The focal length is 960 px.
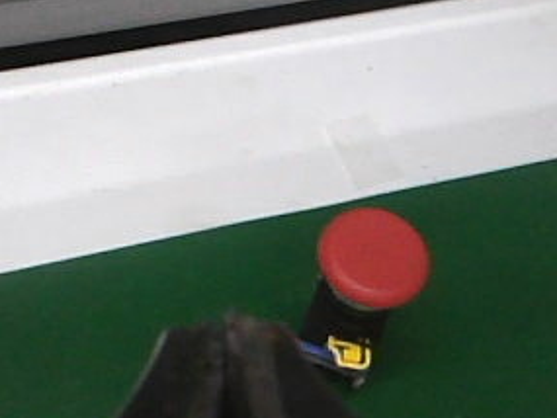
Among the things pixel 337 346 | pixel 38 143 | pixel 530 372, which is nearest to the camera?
pixel 337 346

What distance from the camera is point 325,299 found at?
362 mm

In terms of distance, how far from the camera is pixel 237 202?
0.50 metres

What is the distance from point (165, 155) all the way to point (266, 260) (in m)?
0.13

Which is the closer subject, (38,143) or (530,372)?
(530,372)

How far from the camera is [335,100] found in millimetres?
553

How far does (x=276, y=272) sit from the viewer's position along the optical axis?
405 mm

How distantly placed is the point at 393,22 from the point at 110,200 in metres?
0.22

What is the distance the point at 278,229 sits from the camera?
416 millimetres

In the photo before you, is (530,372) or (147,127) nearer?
(530,372)

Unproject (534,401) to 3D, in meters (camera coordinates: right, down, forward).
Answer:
(0.100, 0.076, 0.391)

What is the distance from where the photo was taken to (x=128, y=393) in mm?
368

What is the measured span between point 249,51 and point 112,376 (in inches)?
10.08

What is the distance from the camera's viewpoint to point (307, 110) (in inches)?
21.46

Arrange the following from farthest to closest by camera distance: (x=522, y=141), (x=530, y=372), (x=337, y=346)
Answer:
(x=522, y=141)
(x=530, y=372)
(x=337, y=346)

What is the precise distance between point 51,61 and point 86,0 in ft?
0.17

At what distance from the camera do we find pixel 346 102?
1.815 feet

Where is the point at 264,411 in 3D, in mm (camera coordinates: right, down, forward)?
(-1, 20, 95)

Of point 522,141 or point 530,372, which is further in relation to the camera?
point 522,141

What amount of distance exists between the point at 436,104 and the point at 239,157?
125 mm

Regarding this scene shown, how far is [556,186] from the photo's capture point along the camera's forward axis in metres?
0.45

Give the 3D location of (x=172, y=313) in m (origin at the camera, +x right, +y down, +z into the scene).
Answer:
(-0.043, 0.042, 0.388)

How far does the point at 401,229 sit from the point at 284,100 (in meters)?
0.22
